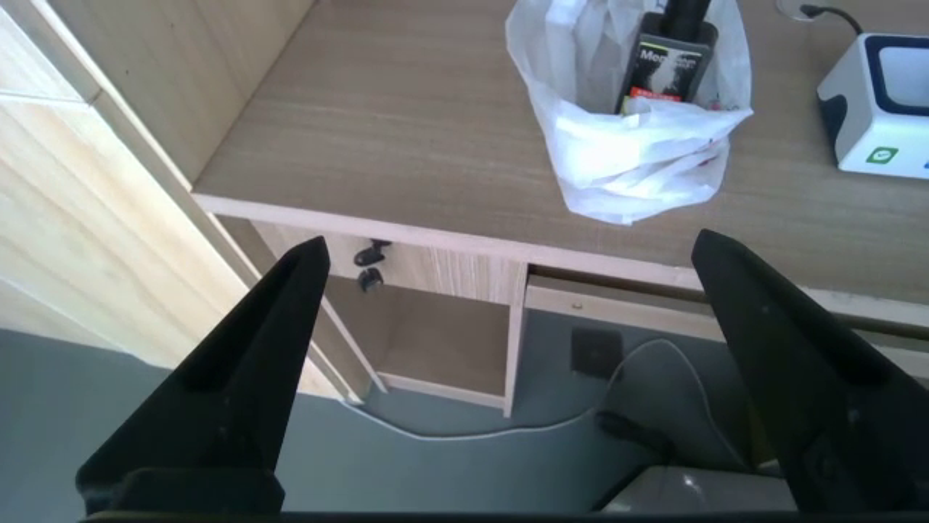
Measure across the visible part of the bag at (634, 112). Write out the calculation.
True size ≈ 16.0 cm
Endpoints: (534, 112), (751, 112)
Size in pixels = 751 − 534 = 217 px
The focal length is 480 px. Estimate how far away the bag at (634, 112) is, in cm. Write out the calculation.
Depth = focal length × true size / size in pixels = 480 × 16.0 / 217 = 35.4 cm
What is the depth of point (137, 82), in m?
0.357
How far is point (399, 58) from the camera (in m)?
0.505
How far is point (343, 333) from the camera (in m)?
0.754
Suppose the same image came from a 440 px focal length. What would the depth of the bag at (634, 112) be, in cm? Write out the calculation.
Depth = focal length × true size / size in pixels = 440 × 16.0 / 217 = 32.4 cm
